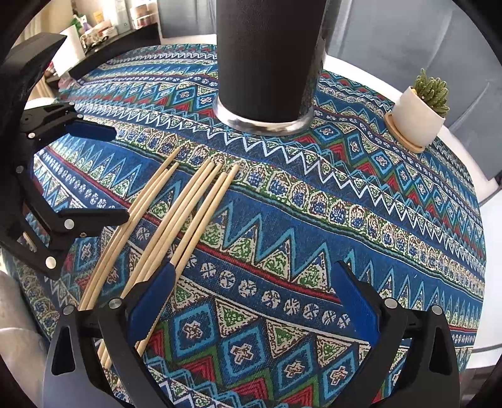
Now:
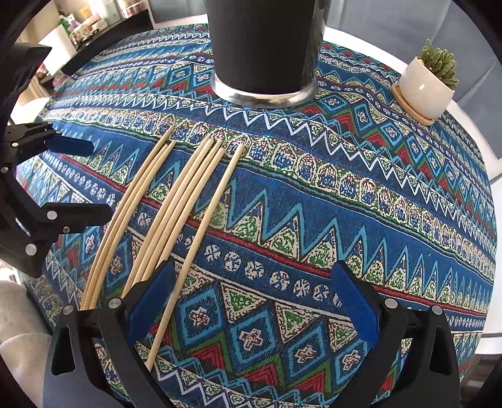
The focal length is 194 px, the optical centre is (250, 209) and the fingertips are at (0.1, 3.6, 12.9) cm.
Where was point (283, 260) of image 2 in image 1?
[275, 280]
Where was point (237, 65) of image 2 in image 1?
[240, 89]
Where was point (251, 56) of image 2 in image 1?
[254, 83]
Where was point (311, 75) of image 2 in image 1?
[309, 105]
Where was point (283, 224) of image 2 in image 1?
[276, 247]
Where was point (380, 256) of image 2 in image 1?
[366, 278]
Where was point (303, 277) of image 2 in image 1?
[294, 297]
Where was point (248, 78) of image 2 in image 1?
[249, 104]
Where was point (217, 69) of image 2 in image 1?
[220, 92]
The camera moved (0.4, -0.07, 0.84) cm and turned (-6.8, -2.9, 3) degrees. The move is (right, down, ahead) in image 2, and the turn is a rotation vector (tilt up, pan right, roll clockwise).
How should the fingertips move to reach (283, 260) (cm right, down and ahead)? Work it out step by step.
In image 1: (275, 280)
Lens distortion: small
Corrected for the turn = (275, 280) rotated by (6.8, 2.9, -3) degrees = (287, 254)
Parallax in y = 254 - 260 = -6 px, too small to triangulate
Estimated depth ≈ 11.7 cm
Right of the camera ≈ 2.1 cm
Down from the camera ≈ 3.2 cm
Offset = (right, down, depth) - fingertips = (2.1, 3.2, 11.7) - (0.1, 3.6, 12.9) = (2.0, -0.4, -1.2) cm
Between the fingers? yes
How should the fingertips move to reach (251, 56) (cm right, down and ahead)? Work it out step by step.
In image 1: (254, 83)
Lens distortion: too large to triangulate
Estimated depth ≈ 11.9 cm
Right of the camera ≈ 0.1 cm
Down from the camera ≈ -12.1 cm
Offset = (right, down, depth) - fingertips = (0.1, -12.1, 11.9) - (0.1, 3.6, 12.9) = (0.0, -15.7, -1.0) cm
Between the fingers? no
